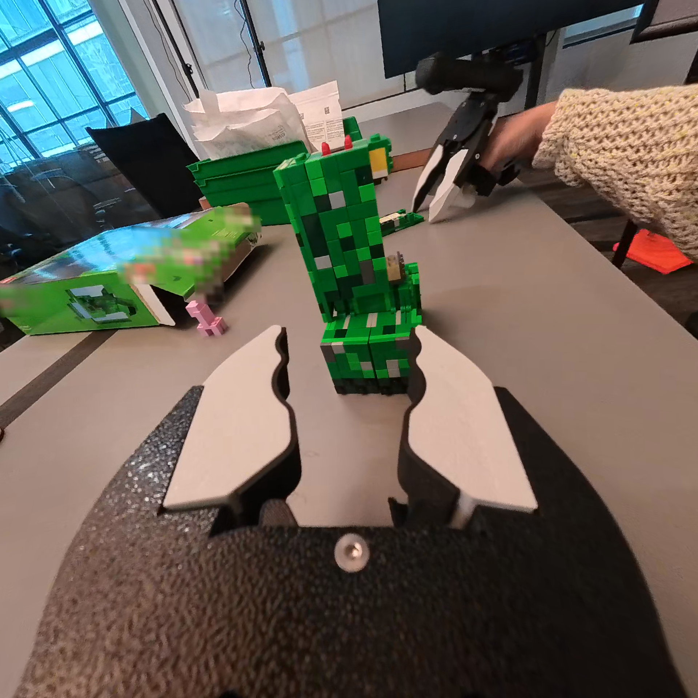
Would you say the spot at (606, 165) or the spot at (243, 62) is farther from the camera? Answer in a sentence.
Ranking the spot at (606, 165) and the spot at (243, 62) by depth, the farther comes out as the spot at (243, 62).
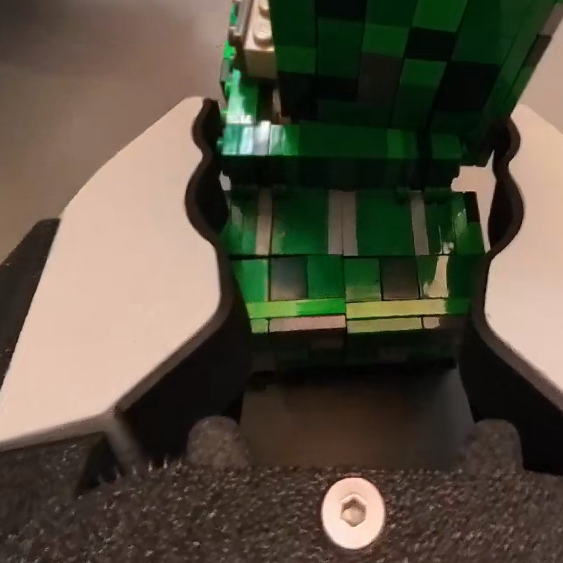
Would you say the spot at (312, 342) or the spot at (528, 6) is farther from the camera? Answer in a sentence.
Ranking the spot at (312, 342) and the spot at (528, 6) by depth, the farther comes out as the spot at (312, 342).
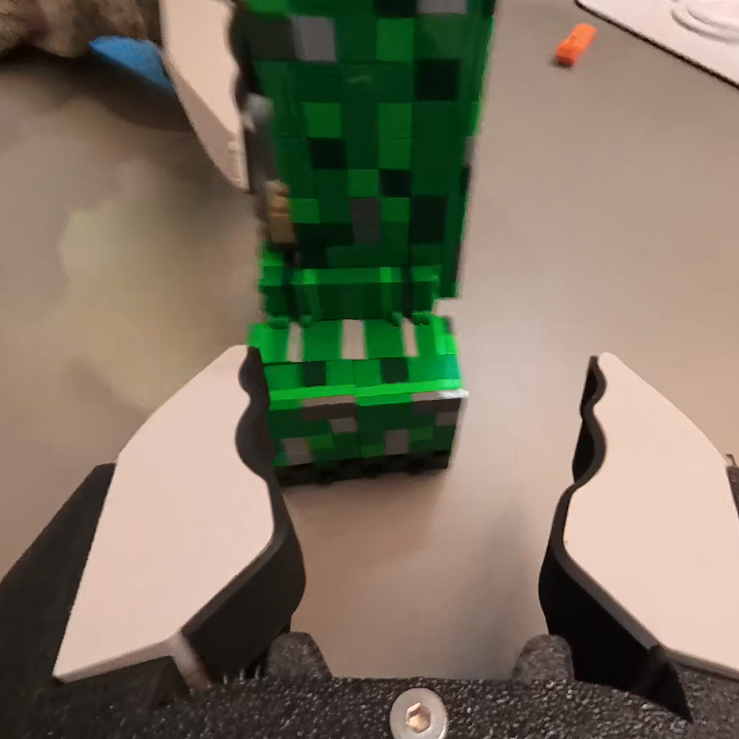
Would you say the spot at (310, 292) or the spot at (518, 224) is farther from the camera? Answer in a sentence.
Ranking the spot at (310, 292) and the spot at (518, 224) by depth, the farther comes out as the spot at (518, 224).
